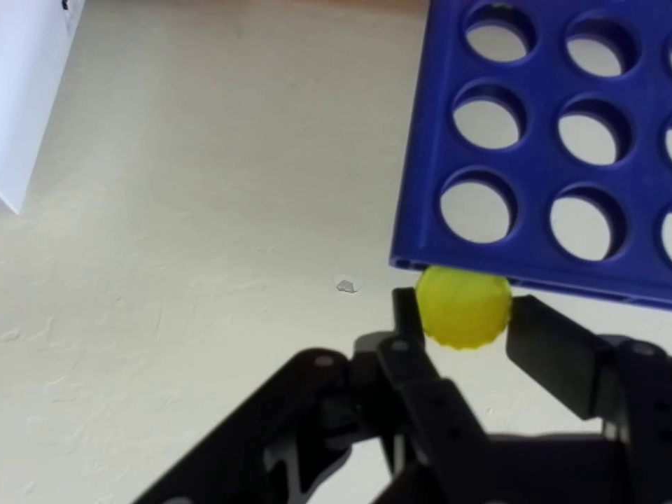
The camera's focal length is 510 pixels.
[request] Using depth, how far is the yellow disc seen at (463, 300) from the blue upright grid rack seen at (540, 167)? A rough figure will do.
[reply] approx. 5 cm
[request] how far away is the blue upright grid rack seen at (540, 167) from the camera in this shot
A rough figure will do.
[reply] approx. 16 cm
[request] From the camera's viewpoint, is the point at (647, 444) closer in than the yellow disc seen at (463, 300)?
[reply] yes
